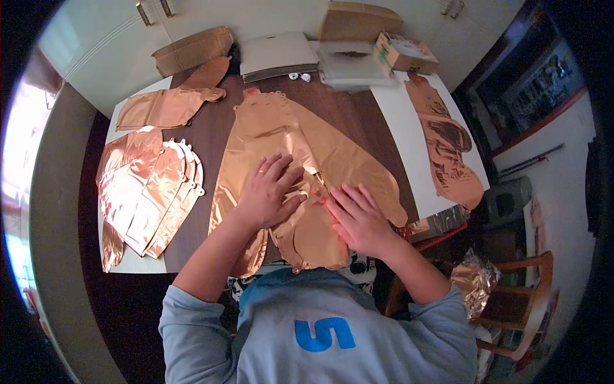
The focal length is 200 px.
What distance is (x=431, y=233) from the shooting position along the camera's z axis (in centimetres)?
69.1

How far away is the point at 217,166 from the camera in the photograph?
38.2cm

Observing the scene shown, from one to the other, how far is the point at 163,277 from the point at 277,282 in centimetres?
28.4

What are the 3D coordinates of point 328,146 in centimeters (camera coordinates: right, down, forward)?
(5.5, -8.3, 40.4)

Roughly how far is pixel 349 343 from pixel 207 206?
0.345 meters

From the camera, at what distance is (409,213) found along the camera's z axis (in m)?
0.376

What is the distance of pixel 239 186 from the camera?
37.1cm

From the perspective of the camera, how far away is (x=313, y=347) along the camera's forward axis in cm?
19.0

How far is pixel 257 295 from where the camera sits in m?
0.405

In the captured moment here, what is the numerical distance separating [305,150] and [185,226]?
296 millimetres

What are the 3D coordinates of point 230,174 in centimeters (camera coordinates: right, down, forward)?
(-14.6, -2.2, 37.9)

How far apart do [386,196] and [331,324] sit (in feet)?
0.880

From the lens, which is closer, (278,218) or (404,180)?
(278,218)

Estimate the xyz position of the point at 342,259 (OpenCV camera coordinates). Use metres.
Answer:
(0.072, 0.133, 0.335)

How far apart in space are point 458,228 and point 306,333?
0.821 meters

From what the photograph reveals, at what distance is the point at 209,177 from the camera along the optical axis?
1.230 ft

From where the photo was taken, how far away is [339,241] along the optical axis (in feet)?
1.138

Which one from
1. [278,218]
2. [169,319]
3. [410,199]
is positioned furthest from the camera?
[410,199]

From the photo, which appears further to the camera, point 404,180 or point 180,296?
point 404,180

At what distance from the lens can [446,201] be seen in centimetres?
39.6

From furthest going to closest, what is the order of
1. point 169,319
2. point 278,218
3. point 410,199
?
1. point 410,199
2. point 278,218
3. point 169,319

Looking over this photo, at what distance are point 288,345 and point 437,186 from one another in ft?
1.489
